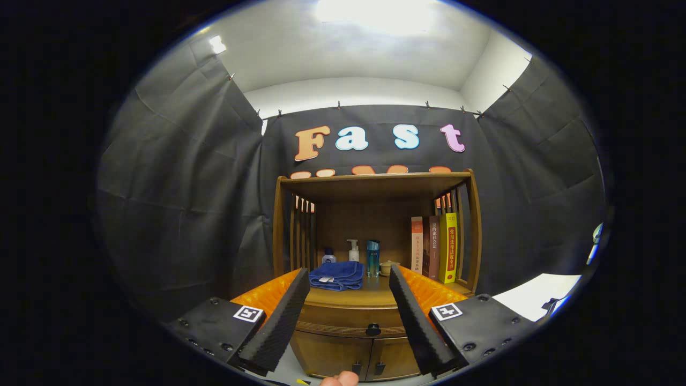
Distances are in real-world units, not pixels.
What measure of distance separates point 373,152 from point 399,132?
0.32 meters

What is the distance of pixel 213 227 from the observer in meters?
0.71

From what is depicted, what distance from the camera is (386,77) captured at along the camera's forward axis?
246.5 centimetres

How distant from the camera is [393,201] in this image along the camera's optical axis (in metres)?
0.80

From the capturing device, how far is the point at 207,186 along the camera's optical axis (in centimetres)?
71.0

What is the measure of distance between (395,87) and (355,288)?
330.3 centimetres

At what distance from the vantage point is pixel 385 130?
4.165ft

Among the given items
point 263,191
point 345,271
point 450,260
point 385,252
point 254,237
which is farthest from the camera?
point 263,191

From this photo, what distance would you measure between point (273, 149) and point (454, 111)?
1.78m

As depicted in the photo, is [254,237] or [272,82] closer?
[254,237]

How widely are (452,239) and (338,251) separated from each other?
0.50 meters

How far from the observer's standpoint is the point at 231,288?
725mm

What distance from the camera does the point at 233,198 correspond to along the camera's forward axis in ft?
3.03

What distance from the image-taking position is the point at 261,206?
1.13 metres

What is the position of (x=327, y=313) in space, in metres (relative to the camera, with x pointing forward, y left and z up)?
(0.368, 0.055, -0.342)

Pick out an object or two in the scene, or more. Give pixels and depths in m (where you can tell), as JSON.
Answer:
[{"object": "dark knob", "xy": [373, 329], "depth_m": 0.330}, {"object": "countertop", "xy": [364, 295], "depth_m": 0.466}, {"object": "folded blue towel", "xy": [337, 275], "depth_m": 0.538}, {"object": "person", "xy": [340, 380]}, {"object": "wooden cabinet", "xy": [348, 348]}, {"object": "small bottle", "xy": [328, 255], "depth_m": 0.738}]

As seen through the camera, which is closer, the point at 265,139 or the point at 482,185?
the point at 482,185

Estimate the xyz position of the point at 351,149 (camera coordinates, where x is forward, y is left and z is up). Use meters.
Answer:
(1.217, -0.019, 0.419)
